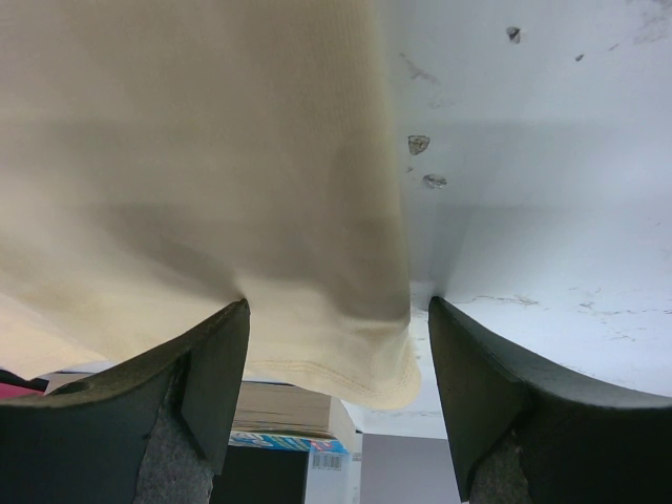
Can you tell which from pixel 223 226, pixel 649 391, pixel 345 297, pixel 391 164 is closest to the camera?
pixel 391 164

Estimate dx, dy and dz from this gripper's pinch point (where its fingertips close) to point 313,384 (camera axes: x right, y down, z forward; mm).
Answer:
(-13, 47, 57)

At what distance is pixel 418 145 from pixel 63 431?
77mm

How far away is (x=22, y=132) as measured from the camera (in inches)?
3.76

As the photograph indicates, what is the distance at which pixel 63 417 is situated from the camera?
0.050m

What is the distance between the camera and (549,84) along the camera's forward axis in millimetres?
73

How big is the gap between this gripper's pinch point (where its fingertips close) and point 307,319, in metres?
0.020

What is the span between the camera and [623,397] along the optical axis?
62 mm

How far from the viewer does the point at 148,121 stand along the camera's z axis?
89 mm

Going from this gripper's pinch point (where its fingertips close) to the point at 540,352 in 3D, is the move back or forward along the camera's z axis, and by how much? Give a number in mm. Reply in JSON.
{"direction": "forward", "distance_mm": 30}

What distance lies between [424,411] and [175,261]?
0.212 m

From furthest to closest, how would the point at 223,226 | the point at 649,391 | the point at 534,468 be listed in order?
the point at 649,391
the point at 223,226
the point at 534,468

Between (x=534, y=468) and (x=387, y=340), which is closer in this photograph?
(x=534, y=468)

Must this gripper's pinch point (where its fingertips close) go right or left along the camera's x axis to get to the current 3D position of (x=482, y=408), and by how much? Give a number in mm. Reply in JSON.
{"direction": "right", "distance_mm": 33}

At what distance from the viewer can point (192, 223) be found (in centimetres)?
11.9

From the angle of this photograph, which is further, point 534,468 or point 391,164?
point 391,164

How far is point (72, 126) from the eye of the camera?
3.64 inches

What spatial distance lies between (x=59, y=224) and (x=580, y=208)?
150mm

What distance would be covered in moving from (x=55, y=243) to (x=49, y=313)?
0.049 metres

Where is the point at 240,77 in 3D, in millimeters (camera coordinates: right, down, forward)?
(-19, -33, 77)

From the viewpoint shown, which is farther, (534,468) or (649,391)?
(649,391)

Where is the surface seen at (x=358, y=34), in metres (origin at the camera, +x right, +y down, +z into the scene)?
(0.003, -0.036, 0.067)

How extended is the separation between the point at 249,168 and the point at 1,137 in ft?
0.197

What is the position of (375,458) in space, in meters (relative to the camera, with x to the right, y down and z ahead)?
(0.032, 0.197, 0.395)

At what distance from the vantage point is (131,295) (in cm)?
16.5

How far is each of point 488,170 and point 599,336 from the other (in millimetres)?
109

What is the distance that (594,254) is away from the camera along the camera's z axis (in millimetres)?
115
